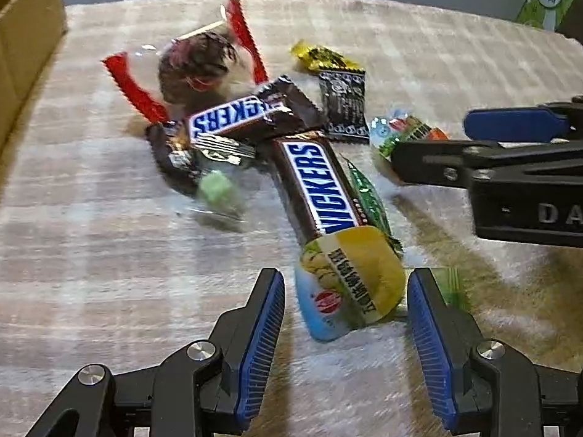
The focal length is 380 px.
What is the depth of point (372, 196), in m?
0.164
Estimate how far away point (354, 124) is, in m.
0.204
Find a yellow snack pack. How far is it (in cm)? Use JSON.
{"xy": [347, 273], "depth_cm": 12.9}
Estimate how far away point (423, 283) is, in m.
0.104
